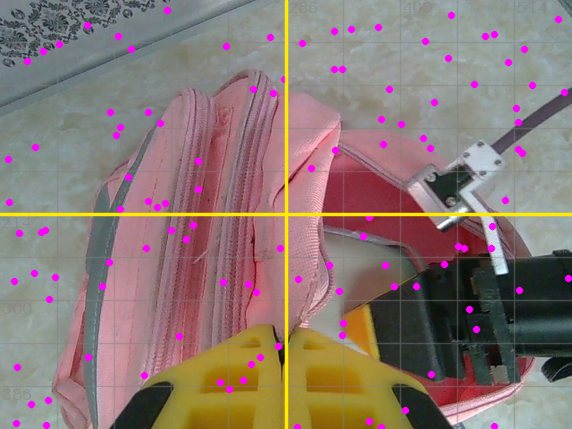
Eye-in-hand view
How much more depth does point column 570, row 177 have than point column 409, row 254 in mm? I'd say 180 mm.
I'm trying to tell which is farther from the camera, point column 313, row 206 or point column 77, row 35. My answer is point column 77, row 35.
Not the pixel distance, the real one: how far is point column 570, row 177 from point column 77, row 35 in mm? I'd say 710 mm.
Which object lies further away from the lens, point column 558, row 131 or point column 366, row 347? The farther one is point column 558, row 131.
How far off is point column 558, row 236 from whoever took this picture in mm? It's 448 mm away.
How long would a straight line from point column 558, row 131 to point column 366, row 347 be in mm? 465 mm
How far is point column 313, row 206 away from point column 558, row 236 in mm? Just about 488 mm.
